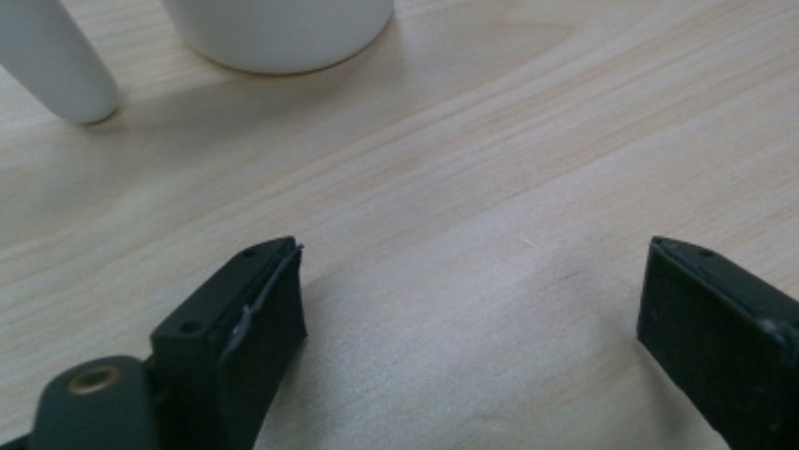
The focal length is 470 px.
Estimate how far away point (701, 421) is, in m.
0.101
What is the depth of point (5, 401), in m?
0.096
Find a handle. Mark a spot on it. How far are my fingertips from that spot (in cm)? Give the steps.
Where the fingertips would meet: pixel (466, 266), depth ≈ 11.4 cm
Handle: pixel (26, 31), depth ≈ 10.9 cm
Forward = object depth - fingertip depth = 10.9 - 11.4 = -0.5 cm
Right of the fingertips ≈ -10.4 cm
Down from the fingertips ≈ -5.6 cm
Total distance = √(forward² + right² + down²) = √((-0.5)² + (-10.4)² + (-5.6)²) = 11.8 cm
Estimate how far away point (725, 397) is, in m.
0.071
